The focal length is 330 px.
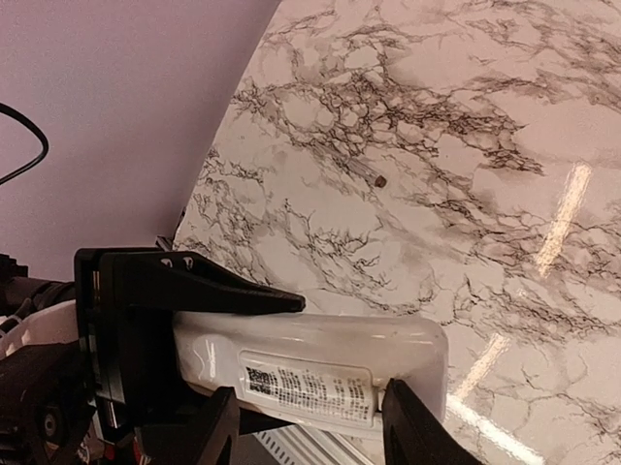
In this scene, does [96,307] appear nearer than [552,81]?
Yes

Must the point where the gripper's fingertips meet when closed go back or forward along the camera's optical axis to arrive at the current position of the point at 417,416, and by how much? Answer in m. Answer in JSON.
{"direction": "back", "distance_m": 0.023}

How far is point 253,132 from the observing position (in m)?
0.553

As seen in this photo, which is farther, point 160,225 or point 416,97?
point 160,225

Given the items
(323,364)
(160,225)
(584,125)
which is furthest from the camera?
(160,225)

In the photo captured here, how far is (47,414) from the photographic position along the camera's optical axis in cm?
6.6

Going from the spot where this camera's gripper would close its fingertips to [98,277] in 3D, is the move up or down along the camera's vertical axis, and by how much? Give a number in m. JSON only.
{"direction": "up", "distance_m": 0.030}

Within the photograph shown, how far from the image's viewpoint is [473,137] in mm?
323

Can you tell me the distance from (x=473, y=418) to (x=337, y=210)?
0.976 feet

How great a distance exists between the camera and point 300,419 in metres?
0.115

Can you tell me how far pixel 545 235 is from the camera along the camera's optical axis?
0.873 feet

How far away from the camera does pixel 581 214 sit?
24.4cm

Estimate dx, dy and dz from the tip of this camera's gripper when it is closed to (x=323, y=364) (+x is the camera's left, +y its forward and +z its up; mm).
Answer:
(-5, 12, 6)

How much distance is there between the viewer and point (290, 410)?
0.116 metres

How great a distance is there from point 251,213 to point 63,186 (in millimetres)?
370

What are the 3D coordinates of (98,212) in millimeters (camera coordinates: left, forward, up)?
(408, 584, 35)

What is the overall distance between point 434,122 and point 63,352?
392mm

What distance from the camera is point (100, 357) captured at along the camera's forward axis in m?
0.124

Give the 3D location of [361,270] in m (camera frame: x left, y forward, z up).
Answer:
(-0.070, 0.393, -0.048)

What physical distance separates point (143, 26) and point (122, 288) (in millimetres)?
572

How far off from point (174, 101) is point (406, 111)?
44.5 cm

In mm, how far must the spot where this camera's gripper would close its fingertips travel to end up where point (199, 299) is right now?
62

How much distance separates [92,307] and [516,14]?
0.492 meters

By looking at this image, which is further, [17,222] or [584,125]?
[17,222]

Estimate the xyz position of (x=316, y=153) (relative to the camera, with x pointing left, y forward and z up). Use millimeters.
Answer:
(-20, 460, 107)

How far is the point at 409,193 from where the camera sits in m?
0.365

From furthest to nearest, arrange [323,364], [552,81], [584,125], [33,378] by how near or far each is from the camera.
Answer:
[552,81], [584,125], [323,364], [33,378]
